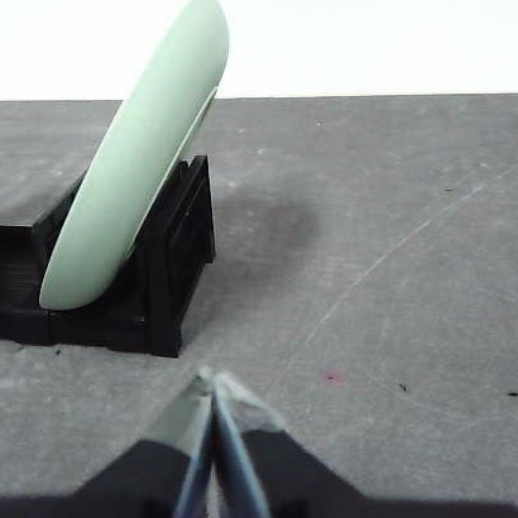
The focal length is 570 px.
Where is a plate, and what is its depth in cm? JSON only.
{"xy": [158, 120], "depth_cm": 24.8}
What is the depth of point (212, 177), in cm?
54.8
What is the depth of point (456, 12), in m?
0.68
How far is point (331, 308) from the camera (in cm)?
36.1
